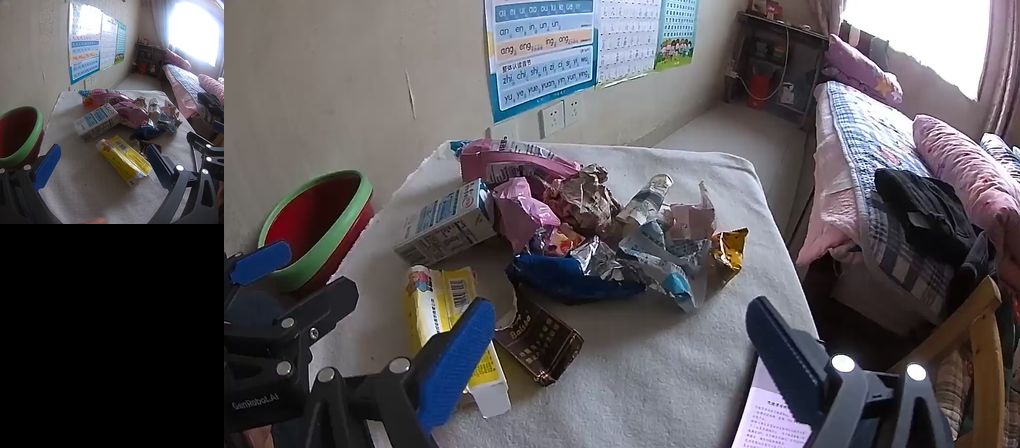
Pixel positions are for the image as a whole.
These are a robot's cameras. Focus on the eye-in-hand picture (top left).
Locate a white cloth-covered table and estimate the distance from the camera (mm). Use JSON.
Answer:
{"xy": [86, 198], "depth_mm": 149}

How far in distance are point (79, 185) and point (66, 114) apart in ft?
0.758

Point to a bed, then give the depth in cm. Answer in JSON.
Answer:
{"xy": [186, 84], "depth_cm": 68.5}

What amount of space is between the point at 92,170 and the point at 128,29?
1.826 metres

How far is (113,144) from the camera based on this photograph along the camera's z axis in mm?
225

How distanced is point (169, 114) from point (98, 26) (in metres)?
0.825

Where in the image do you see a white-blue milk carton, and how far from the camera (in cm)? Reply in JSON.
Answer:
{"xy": [96, 122], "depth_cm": 24.8}

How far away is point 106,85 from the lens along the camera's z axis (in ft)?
3.992

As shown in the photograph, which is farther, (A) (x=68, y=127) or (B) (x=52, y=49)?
(B) (x=52, y=49)

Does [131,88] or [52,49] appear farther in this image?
[131,88]

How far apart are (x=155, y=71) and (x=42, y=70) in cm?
233.9

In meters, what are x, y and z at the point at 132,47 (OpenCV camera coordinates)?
(0.422, -1.262, 1.786)

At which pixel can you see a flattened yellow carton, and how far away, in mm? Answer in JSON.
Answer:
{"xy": [124, 158], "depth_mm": 188}

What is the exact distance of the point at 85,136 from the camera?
0.242 meters

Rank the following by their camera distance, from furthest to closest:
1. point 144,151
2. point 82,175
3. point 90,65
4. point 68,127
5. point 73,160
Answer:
point 90,65, point 68,127, point 144,151, point 73,160, point 82,175

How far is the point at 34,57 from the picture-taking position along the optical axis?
32.3 cm

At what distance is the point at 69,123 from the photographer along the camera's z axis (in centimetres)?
30.4

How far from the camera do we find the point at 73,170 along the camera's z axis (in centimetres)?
19.2

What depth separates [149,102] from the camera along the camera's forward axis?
0.381 metres

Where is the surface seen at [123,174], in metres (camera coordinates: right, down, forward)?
(0.022, 0.115, 0.172)

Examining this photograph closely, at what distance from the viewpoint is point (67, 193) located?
0.147 metres
